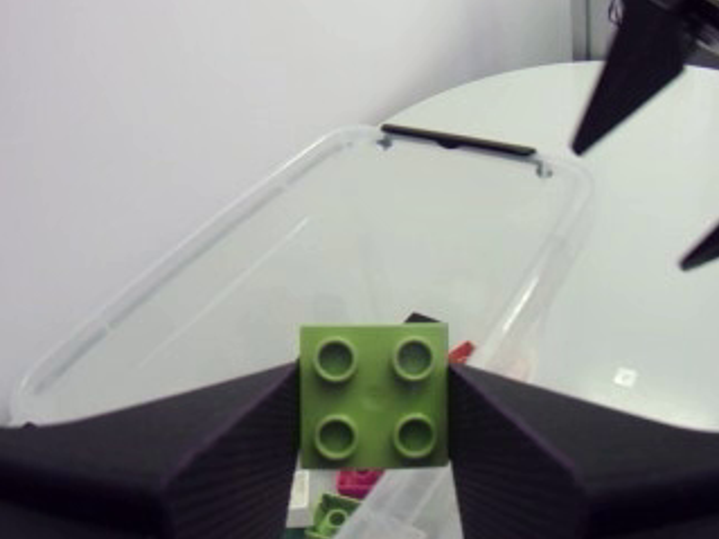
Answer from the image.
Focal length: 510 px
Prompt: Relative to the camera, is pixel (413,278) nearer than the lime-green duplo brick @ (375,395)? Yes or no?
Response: no

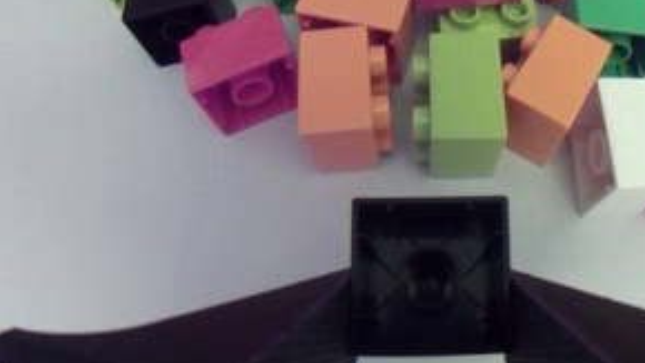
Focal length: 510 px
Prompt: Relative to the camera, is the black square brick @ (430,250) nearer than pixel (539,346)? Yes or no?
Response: no

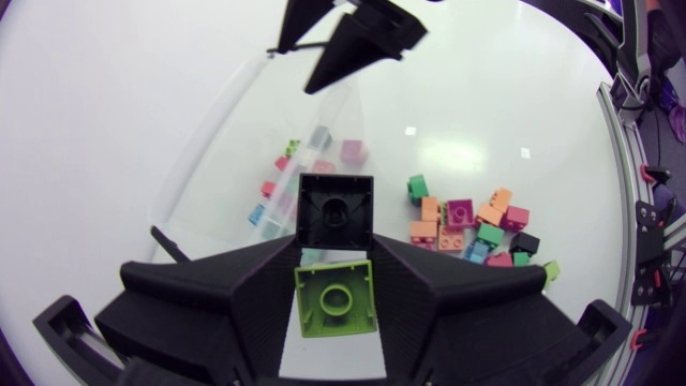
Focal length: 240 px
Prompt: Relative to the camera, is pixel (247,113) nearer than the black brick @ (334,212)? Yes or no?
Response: no

